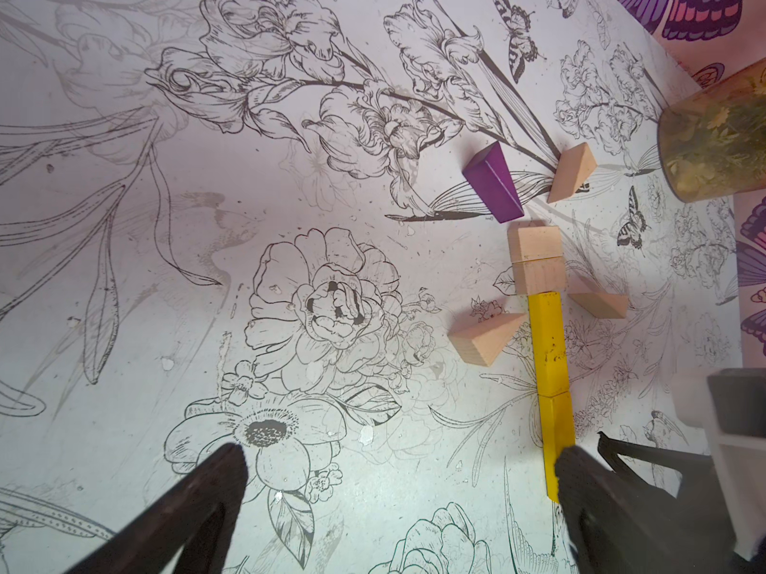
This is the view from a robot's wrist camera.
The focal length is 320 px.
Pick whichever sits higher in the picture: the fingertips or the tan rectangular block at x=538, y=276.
In the picture, the tan rectangular block at x=538, y=276 appears higher than the fingertips.
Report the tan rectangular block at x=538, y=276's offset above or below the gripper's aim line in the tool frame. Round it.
Move 5 cm down.
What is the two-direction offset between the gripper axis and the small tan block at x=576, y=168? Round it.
You'd move 18 cm right and 4 cm up.
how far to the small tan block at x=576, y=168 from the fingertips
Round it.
The gap is 33 cm.
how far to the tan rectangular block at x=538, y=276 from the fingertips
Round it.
The gap is 25 cm.
